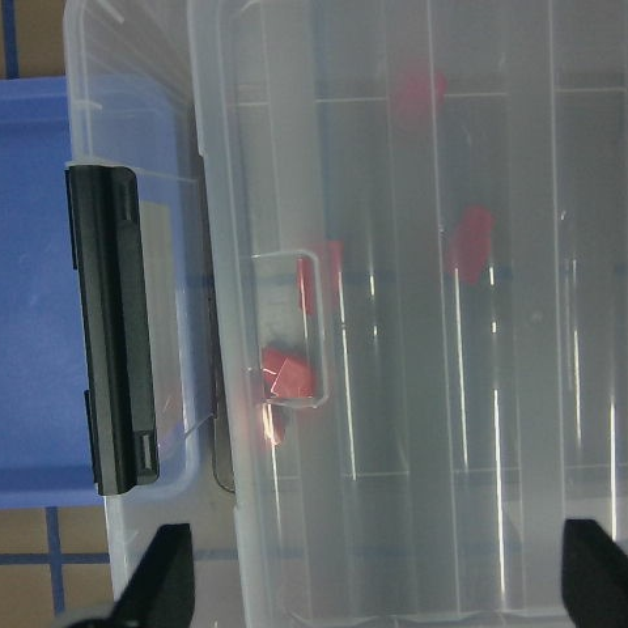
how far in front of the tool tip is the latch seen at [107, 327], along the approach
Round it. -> 16 cm
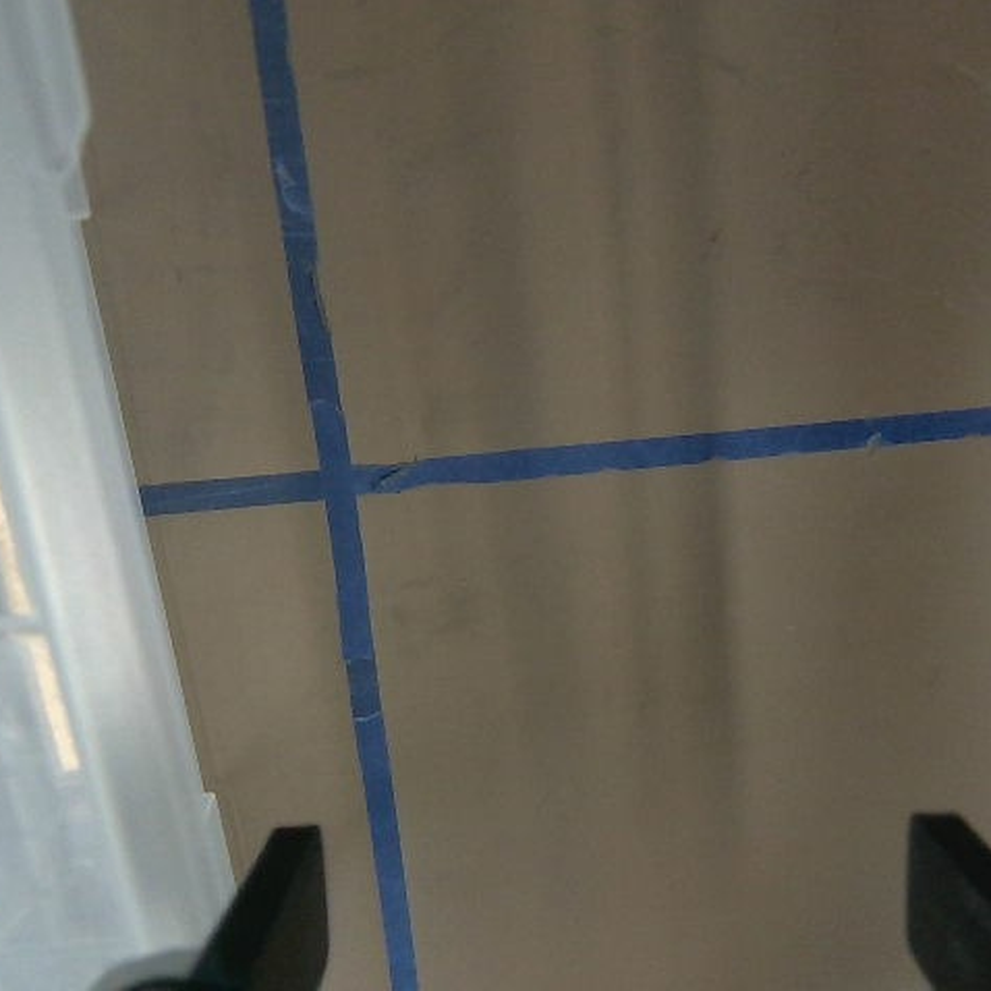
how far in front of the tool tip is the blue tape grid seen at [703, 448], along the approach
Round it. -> 16 cm
